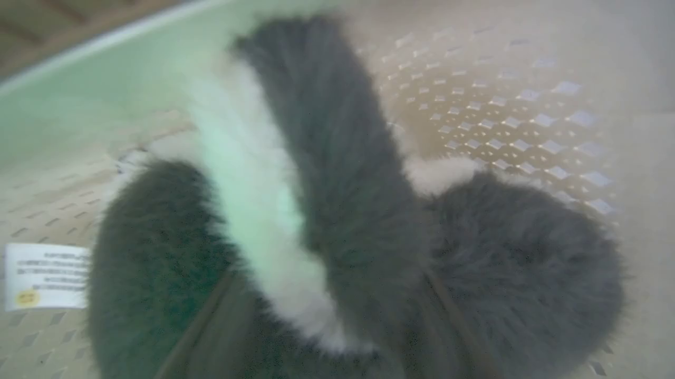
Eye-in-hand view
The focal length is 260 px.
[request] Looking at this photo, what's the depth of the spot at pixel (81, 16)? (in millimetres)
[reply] 150 millimetres.
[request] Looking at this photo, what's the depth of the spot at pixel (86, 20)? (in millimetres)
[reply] 151 millimetres.
